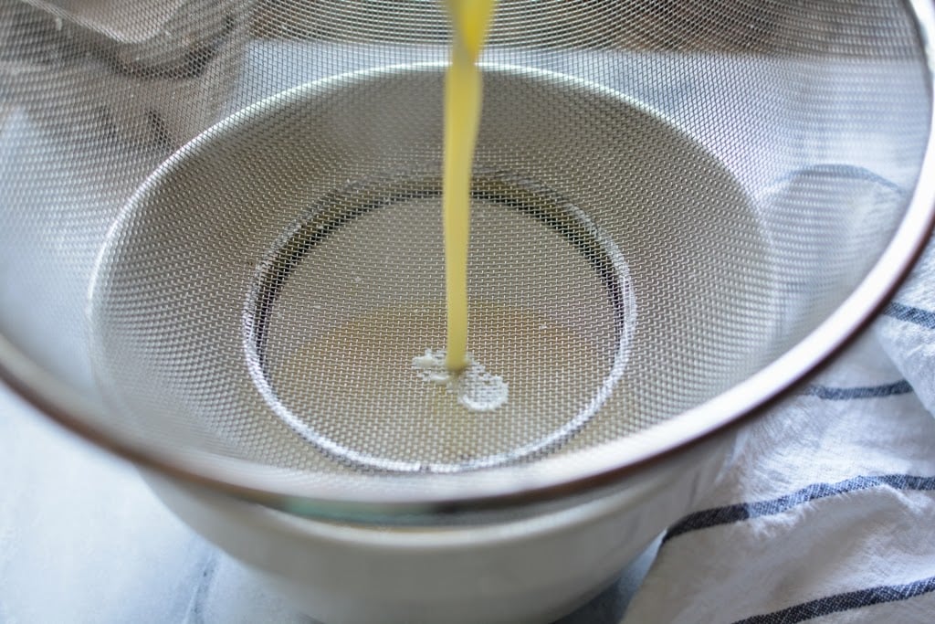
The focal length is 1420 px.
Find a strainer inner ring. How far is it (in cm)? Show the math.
Pixel: (409, 330)
Endpoints: (246, 350), (633, 297)
Size in pixels = sqrt((633 - 246)^2 + (350 - 297)^2) = 391 px
Actual size ≈ 9.5 cm
Distance from the camera = focal length * actual size / size in pixels = 1420 * 9.5 / 391 = 34.5 cm
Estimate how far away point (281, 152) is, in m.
0.355
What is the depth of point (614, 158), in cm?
35.5
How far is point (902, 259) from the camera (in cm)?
26.5
